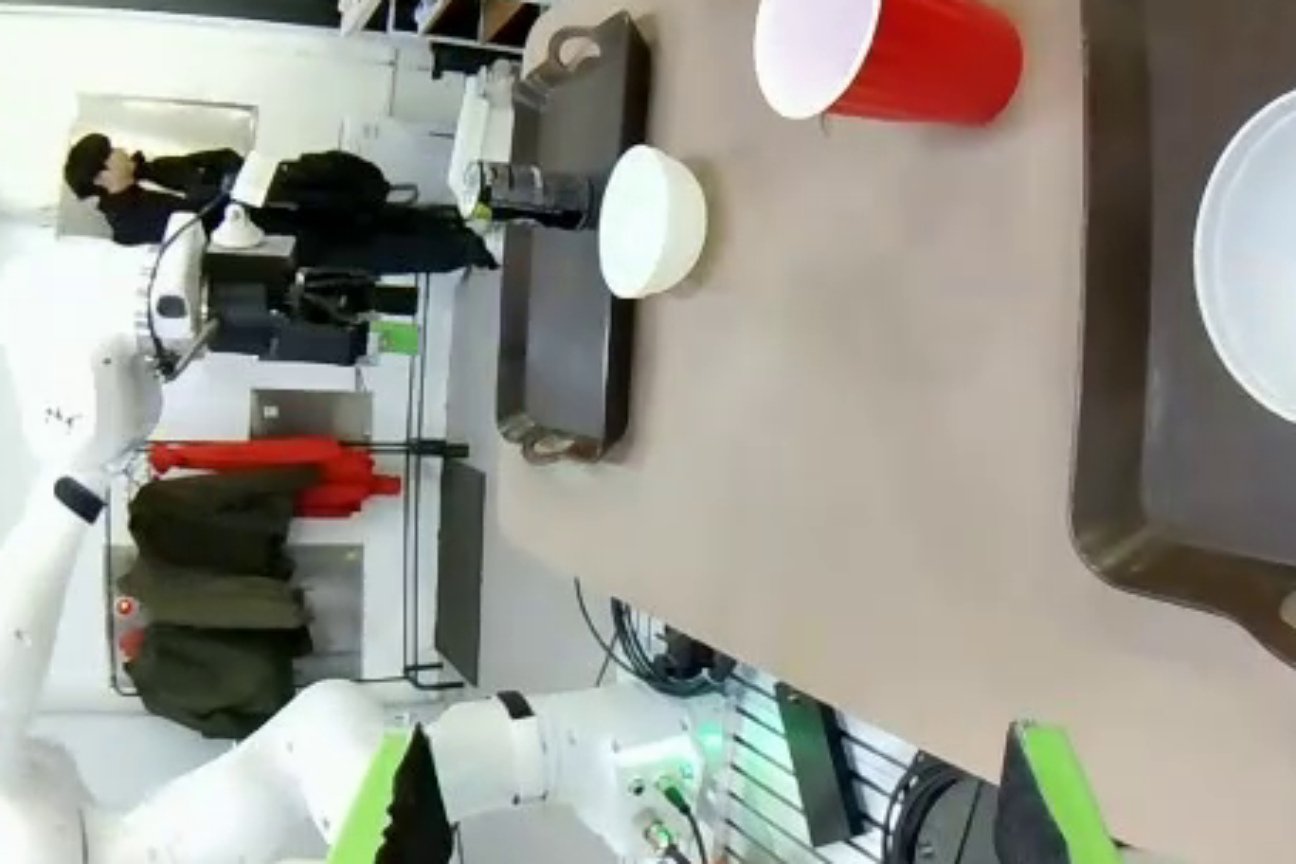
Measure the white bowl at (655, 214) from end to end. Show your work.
Real size ≈ 10.4 cm
Edge pixels: (652, 149), (652, 294)
Size in pixels = 294 - 149 = 145 px
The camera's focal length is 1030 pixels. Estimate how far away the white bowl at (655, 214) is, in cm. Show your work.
Depth = focal length × real size / size in pixels = 1030 × 10.4 / 145 = 73.9 cm
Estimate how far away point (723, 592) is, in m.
0.723
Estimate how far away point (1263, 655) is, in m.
0.360
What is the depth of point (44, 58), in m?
3.405
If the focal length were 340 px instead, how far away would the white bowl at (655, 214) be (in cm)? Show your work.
Depth = focal length × real size / size in pixels = 340 × 10.4 / 145 = 24.4 cm
